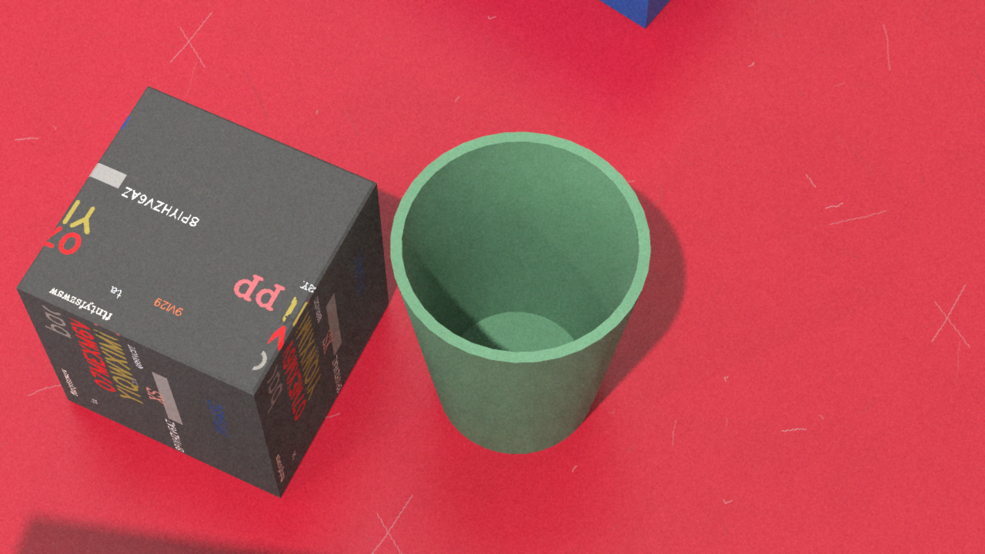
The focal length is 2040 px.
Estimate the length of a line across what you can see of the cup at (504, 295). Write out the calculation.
Real size ≈ 6.5 cm
Opposite edges: (413, 329), (650, 243)
Size in pixels = sqrt((650 - 413)^2 + (329 - 243)^2) = 252 px
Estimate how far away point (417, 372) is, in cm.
61.1
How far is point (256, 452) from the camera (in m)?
0.565
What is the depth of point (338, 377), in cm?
59.9
